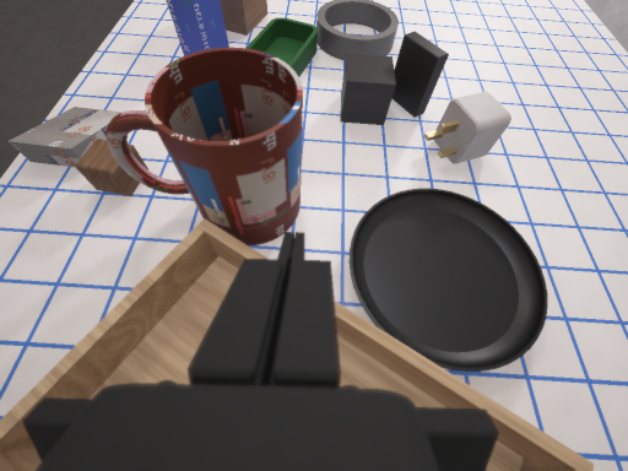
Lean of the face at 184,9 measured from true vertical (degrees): 0°
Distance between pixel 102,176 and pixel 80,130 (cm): 7.0 centimetres
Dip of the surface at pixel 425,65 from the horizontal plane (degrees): 90°
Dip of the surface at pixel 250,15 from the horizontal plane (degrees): 89°
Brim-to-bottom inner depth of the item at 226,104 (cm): 9.1 centimetres
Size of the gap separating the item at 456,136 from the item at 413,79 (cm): 2.9 centimetres
